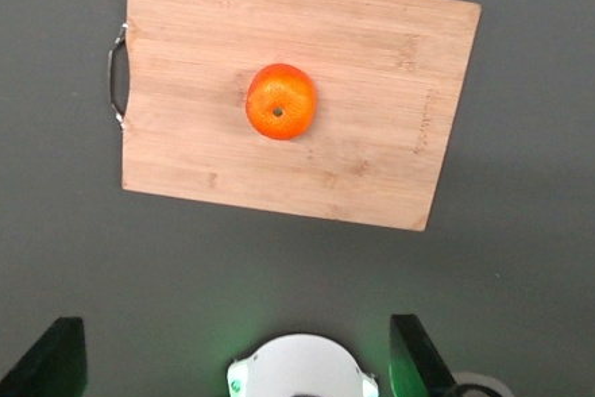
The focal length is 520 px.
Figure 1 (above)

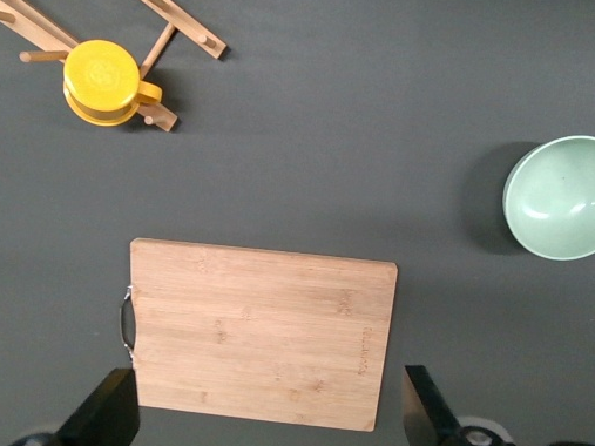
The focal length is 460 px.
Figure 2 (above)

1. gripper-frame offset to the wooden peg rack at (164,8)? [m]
0.130 m to the left, 0.256 m up, 0.323 m forward.
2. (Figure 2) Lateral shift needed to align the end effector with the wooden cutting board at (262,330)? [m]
0.039 m to the left.
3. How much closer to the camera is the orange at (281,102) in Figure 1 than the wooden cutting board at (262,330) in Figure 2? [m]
0.114 m.
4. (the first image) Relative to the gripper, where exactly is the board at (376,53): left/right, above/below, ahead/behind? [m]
0.109 m to the right, 0.126 m up, 0.347 m forward.
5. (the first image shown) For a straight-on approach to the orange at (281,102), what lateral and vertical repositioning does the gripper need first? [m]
0.018 m to the right, 0.079 m up.
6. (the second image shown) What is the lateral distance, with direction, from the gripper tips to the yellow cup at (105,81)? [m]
0.174 m to the left.
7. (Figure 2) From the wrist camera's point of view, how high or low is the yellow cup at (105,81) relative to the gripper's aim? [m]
0.173 m up.
